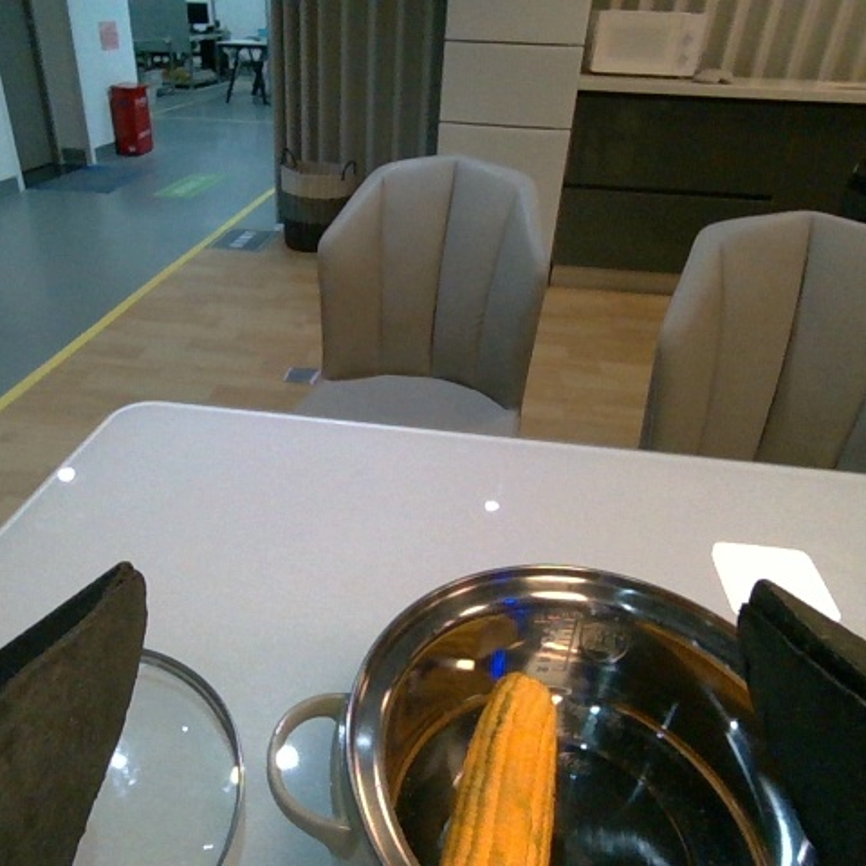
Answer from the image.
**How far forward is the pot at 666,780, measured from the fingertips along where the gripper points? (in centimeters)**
About 17.4 cm.

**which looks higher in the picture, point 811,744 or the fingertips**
In the picture, the fingertips appear higher than point 811,744.

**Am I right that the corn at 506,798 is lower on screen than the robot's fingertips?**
Yes.

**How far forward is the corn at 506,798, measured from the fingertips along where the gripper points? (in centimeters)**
About 10.7 cm.

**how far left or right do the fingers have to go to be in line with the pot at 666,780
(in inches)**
It comes to 6.1 in to the right.

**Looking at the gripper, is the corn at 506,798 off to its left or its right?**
Looks like right.

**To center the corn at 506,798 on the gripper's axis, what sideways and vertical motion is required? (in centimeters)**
The gripper should go 4.6 cm to the right and 20.7 cm down.

